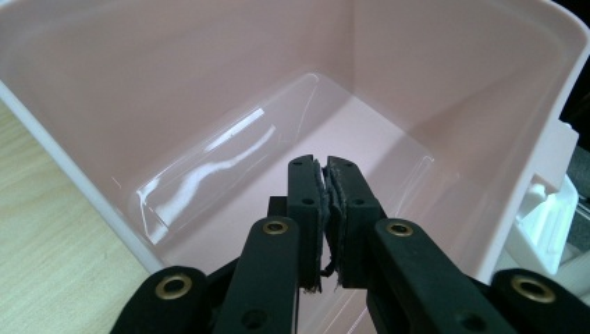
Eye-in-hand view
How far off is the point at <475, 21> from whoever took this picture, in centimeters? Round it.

18

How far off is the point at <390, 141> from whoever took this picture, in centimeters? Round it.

26

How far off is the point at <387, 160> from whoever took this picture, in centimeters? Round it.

25

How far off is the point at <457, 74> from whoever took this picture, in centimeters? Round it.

20

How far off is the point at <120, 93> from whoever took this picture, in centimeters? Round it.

19

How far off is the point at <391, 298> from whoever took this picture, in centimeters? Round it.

7

